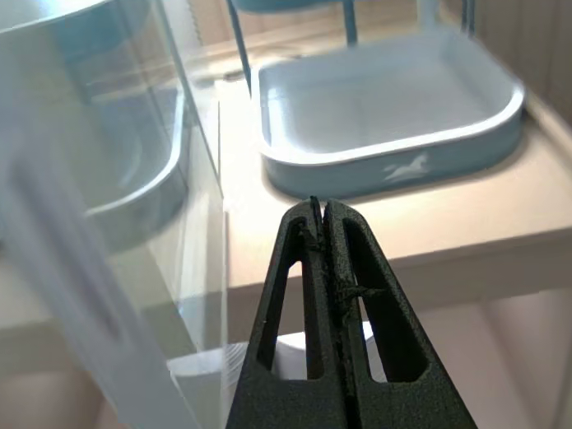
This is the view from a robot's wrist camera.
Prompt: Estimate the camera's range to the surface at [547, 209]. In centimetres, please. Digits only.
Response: 58.9

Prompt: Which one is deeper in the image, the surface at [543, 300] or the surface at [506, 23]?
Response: surface at [506, 23]

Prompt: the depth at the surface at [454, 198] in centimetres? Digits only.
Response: 63.6

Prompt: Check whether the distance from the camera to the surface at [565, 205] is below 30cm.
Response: No.

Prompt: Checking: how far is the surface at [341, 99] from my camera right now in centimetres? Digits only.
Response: 86.9

